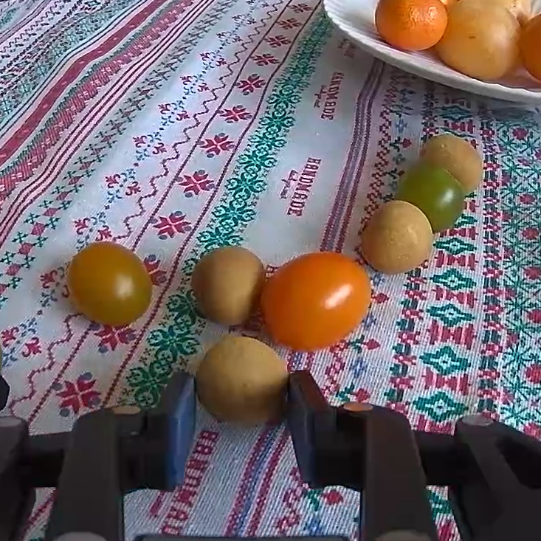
If this photo were rotated 90 degrees clockwise, would the amber tomato at (106,275) end up below or above the orange tomato at (316,299)? -> Above.
Which side of the small tan round fruit at (242,376) would I tap, left or right as seen in the image, to move it farther from the amber tomato at (106,275)? -> Left.
With pixel rows counted downward from the top edge, which has the larger row number, the amber tomato at (106,275) or the small tan round fruit at (242,376)? -> The small tan round fruit.
